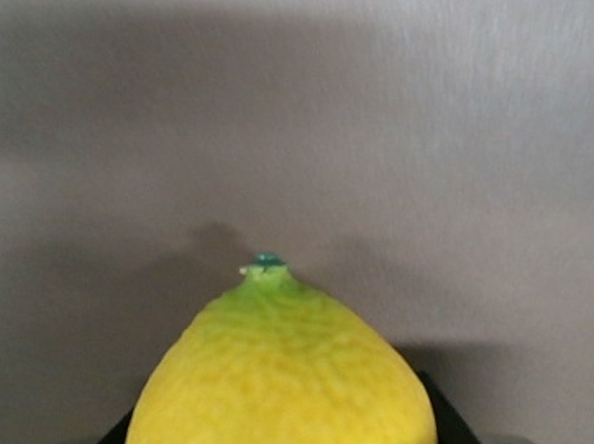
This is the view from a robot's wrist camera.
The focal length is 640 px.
Prompt: how far apart the lemon located at x=281, y=421 and point x=289, y=346
Give it in centimetres.
Response: 1.4 cm.

Prompt: how far apart point x=407, y=190 and point x=542, y=18
[1] 2.8 cm [2] 4.9 cm
Response: 2

Prompt: how far apart point x=168, y=269 and point x=557, y=303
[1] 9.3 cm [2] 13.7 cm [3] 20.0 cm
Response: 1

Prompt: how far apart point x=424, y=397 and point x=306, y=208
[1] 4.8 cm [2] 7.7 cm
Response: 1

Prompt: Which one's nearer, point x=407, y=190 or the lemon located at x=281, y=421?
[1] point x=407, y=190 [2] the lemon located at x=281, y=421
Response: 2

